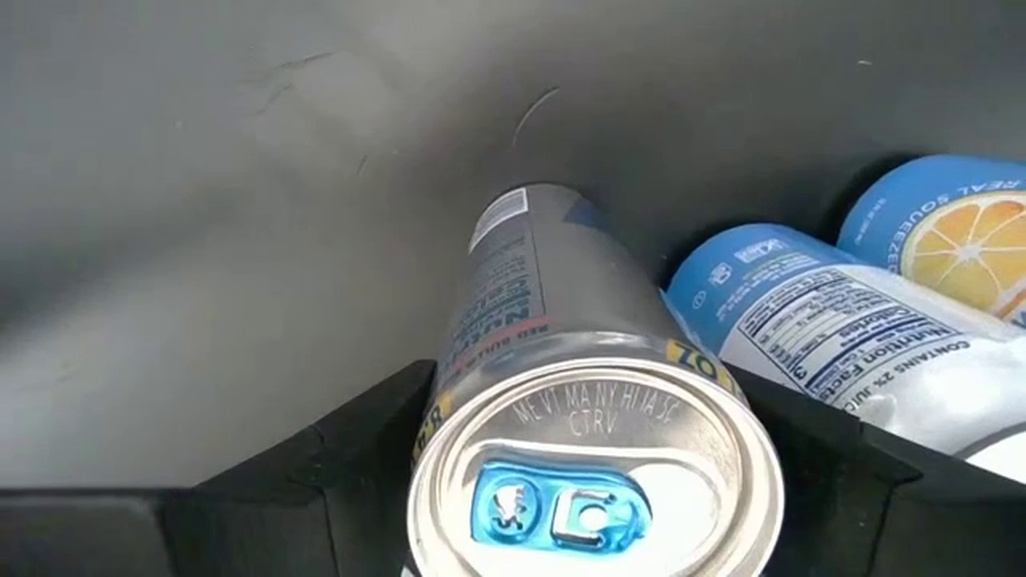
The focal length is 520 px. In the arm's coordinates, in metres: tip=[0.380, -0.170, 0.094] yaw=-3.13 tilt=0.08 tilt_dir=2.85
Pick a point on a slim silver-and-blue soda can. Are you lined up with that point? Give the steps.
Slim silver-and-blue soda can: pixel (529, 305)
Spot straight below the gripper: (565, 384)
Error right in the picture ≈ -0.010 m
Error up in the picture ≈ 0.026 m
Picture right, in the arm's axes = (cos(yaw), sin(yaw)) = (cos(-3.13), sin(-3.13)) = (-1.000, -0.012)
Picture up, in the arm's axes = (-sin(yaw), cos(yaw)) = (0.012, -1.000)
Move = error right * picture right + error up * picture up = -0.010 * (-1.000, -0.012) + 0.026 * (0.012, -1.000) = (0.010, -0.026) m
Target = tip + move = (0.380, -0.170) + (0.010, -0.026) = (0.390, -0.196) m
Length of the move = sqrt(0.010^2 + (-0.026)^2) = 0.028 m
Lined up (within 0.02 m)? 0.028 >= 0.02, so no
